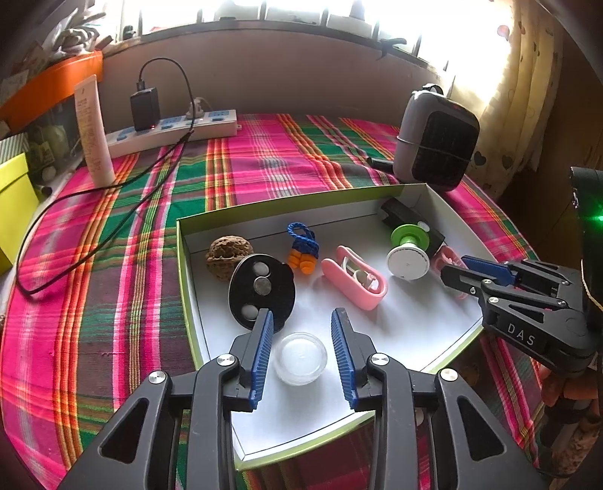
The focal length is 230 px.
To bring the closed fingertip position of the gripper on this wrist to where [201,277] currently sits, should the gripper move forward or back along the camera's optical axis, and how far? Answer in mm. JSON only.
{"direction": "forward", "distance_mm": 20}

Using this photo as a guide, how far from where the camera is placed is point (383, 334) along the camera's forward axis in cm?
14.2

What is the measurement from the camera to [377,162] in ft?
0.972

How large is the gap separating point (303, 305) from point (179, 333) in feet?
0.272

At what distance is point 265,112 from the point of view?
459 mm

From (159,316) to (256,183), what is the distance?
160 millimetres

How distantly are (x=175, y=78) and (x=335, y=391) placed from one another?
1.910 feet

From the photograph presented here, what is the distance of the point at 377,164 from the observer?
29.5cm

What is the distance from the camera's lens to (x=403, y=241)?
0.571ft

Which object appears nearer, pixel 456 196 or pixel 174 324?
pixel 174 324

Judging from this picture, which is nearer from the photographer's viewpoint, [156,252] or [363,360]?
[363,360]

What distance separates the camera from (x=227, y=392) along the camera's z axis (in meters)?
0.066

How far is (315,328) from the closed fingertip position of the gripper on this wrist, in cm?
1.7

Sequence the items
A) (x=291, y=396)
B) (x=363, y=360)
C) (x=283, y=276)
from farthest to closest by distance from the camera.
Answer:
(x=283, y=276), (x=291, y=396), (x=363, y=360)

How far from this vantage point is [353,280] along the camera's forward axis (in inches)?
5.76

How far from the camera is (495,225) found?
0.271 m

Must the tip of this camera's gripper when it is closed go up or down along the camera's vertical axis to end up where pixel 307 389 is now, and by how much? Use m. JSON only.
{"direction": "down", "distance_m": 0.040}

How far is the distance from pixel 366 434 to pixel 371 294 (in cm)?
8.8

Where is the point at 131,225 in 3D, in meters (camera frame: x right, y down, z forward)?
(-0.158, -0.029, 0.173)

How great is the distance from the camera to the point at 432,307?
0.160 metres

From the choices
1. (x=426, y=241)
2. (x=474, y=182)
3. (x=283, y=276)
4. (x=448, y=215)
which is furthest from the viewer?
(x=474, y=182)

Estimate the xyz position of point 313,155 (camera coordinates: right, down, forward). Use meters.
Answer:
(0.016, -0.135, 0.293)

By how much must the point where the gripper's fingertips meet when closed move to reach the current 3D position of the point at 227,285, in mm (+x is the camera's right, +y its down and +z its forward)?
(-49, -15, 19)

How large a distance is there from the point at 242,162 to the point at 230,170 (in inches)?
0.91

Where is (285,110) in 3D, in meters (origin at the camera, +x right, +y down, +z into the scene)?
(-0.038, -0.340, 0.466)

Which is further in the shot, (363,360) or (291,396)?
(291,396)

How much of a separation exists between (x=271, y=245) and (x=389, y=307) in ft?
0.327
